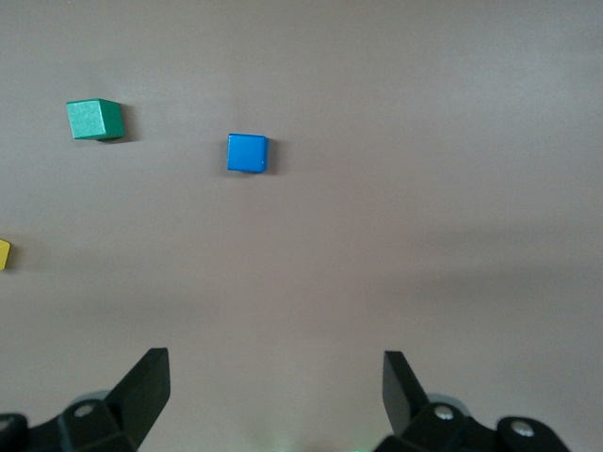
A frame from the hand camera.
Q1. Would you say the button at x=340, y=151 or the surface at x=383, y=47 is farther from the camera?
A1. I'd need a view that shows the button, and this one doesn't.

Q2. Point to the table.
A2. x=275, y=391

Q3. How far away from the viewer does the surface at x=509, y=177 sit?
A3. The surface at x=509, y=177 sits about 20.9 inches away.

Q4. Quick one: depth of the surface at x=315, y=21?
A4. Maybe 19.8 inches.

